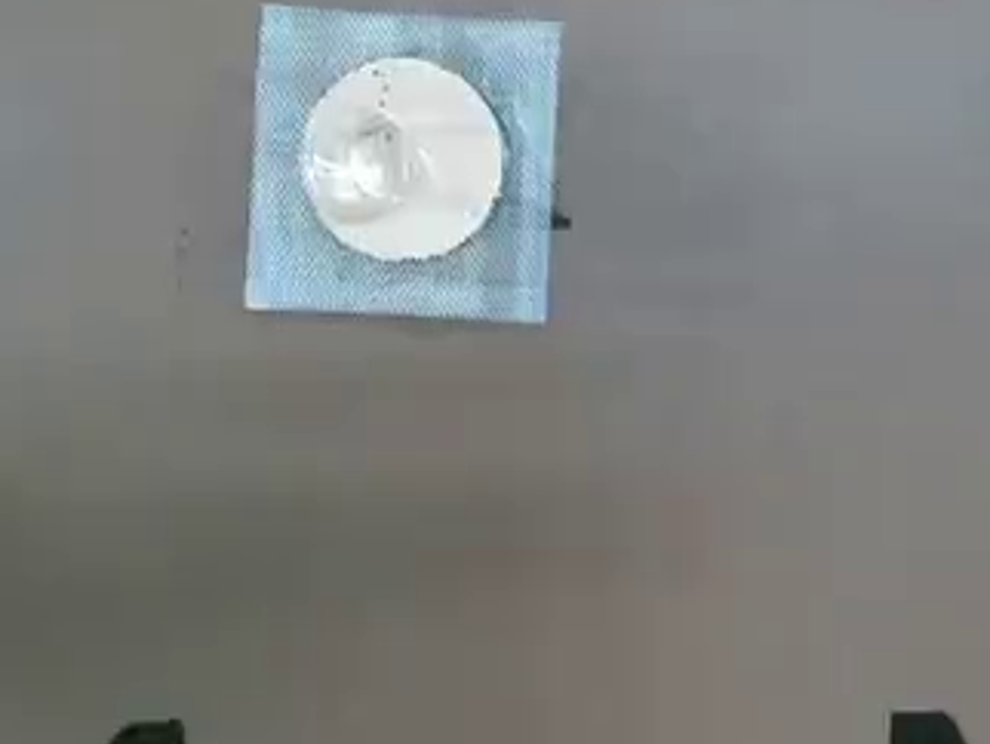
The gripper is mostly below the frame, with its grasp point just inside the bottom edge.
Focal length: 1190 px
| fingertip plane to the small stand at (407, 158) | 34.8 cm |
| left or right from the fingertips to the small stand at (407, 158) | left |
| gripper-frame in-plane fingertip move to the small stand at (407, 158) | left: 7.9 cm, up: 7.6 cm |
